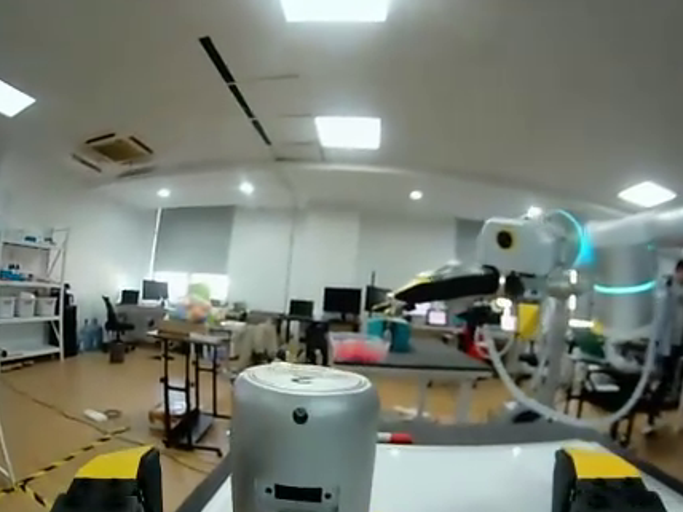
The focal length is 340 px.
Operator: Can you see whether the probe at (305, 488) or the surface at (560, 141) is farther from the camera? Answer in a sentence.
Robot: The surface at (560, 141) is the more distant one.
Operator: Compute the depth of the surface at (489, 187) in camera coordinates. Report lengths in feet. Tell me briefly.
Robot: About 12.9 feet.
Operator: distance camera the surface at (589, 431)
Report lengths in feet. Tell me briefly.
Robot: 1.6 feet, roughly.
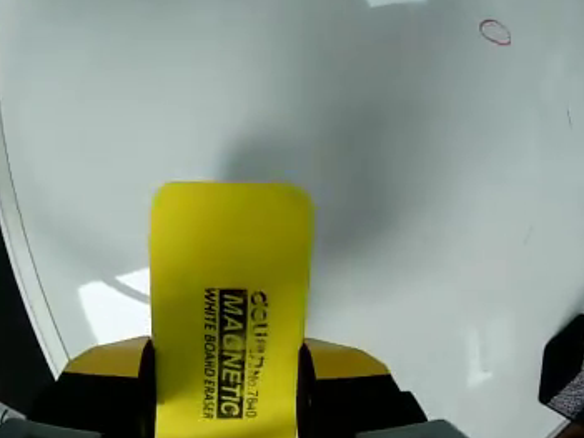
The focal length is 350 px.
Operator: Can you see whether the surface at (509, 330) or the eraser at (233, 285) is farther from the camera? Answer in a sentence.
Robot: The surface at (509, 330) is the more distant one.
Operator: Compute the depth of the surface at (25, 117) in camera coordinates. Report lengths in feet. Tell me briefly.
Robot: About 0.5 feet.
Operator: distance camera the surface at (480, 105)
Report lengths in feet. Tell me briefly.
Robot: 0.7 feet, roughly.
